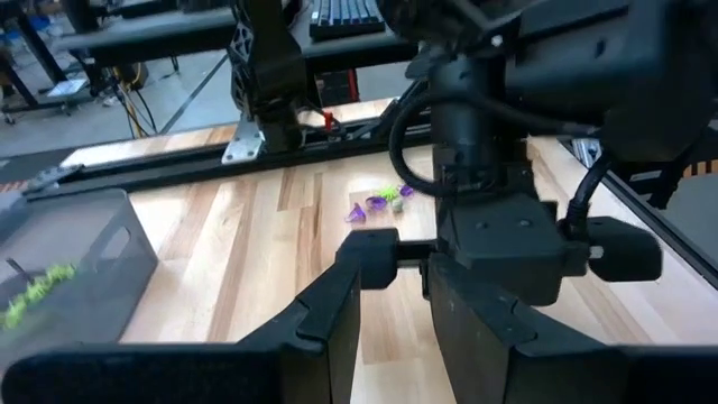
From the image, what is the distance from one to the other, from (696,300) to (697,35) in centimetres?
23.5

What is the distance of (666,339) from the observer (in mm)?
249

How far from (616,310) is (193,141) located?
0.60 meters

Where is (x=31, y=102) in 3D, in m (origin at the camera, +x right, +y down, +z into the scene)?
(-3.152, -0.979, 3.432)

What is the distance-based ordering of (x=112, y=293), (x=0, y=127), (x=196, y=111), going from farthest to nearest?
(x=0, y=127)
(x=196, y=111)
(x=112, y=293)

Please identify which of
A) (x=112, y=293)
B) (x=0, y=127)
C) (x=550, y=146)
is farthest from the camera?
(x=0, y=127)

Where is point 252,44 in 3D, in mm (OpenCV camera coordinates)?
(-117, -173, 388)

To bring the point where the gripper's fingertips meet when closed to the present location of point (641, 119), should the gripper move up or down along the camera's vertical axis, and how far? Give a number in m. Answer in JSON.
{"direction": "up", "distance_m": 0.052}

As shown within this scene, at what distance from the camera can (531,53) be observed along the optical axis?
16.1cm

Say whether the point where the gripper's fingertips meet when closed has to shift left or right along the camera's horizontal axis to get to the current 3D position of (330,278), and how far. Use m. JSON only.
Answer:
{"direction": "left", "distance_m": 0.018}

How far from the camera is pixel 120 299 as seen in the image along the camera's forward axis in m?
0.32

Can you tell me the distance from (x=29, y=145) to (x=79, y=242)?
11.586 feet

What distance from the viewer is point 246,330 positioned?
304mm

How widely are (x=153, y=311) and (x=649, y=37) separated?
0.39 m

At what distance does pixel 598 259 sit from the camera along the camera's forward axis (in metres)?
0.17

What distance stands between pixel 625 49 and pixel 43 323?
396mm

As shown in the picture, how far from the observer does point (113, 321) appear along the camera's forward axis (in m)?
0.31

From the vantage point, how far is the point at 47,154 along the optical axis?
9.081ft

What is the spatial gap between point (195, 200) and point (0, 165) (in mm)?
3376

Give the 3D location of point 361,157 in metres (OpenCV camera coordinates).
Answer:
(-0.001, -0.065, 0.495)

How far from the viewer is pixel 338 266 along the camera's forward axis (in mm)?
95

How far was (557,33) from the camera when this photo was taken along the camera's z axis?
0.501 ft

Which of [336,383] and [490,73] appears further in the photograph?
[490,73]

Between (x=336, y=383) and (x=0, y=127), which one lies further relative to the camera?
(x=0, y=127)

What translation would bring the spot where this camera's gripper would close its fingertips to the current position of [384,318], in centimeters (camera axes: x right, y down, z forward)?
(0.8, 7.3, 18.6)

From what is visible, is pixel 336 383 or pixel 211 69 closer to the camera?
pixel 336 383

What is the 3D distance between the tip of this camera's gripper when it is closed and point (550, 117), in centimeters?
10.8
